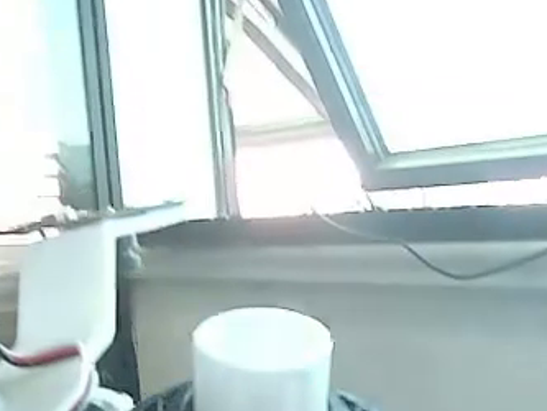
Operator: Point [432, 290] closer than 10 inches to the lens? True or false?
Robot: false
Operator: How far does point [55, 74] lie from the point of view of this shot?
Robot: approx. 757 millimeters
